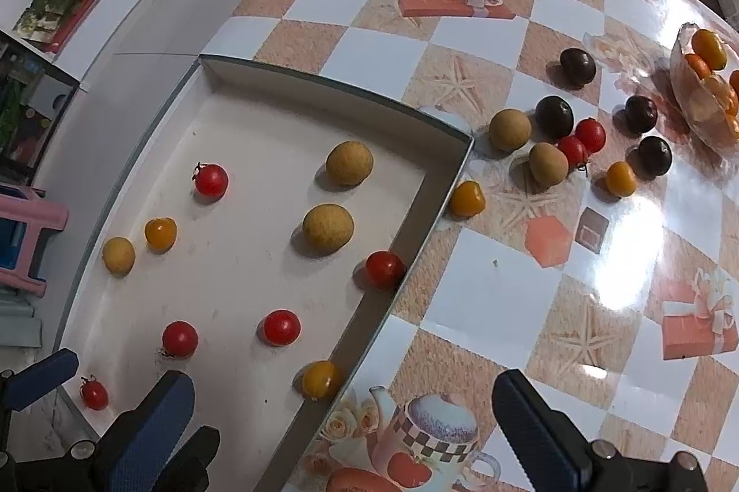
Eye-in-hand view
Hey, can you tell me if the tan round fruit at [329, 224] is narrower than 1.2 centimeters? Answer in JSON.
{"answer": false}
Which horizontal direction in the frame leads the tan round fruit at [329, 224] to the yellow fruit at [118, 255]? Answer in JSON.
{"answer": "left"}
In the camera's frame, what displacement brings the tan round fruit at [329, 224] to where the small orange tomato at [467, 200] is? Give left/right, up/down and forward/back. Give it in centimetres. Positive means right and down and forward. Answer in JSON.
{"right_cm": 7.5, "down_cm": -1.4, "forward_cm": -0.2}
